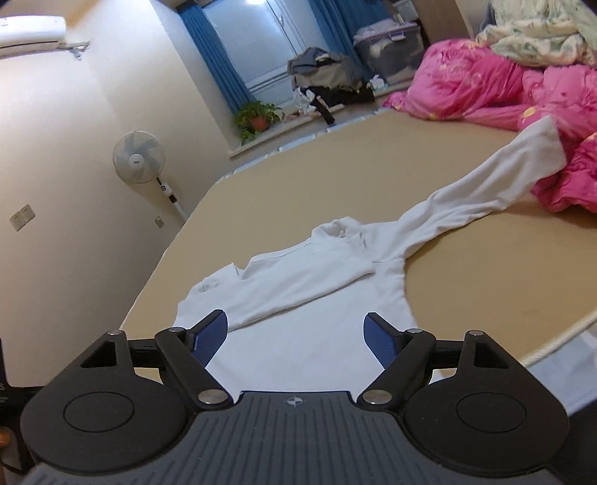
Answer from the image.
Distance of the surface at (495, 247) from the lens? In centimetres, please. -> 37.8 centimetres
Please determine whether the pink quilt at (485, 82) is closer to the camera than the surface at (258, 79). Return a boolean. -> true
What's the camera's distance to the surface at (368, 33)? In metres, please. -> 1.667 metres
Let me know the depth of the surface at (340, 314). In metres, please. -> 0.419 metres
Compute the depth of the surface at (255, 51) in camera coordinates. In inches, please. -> 89.3 inches
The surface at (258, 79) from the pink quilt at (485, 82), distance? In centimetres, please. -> 232.6 centimetres
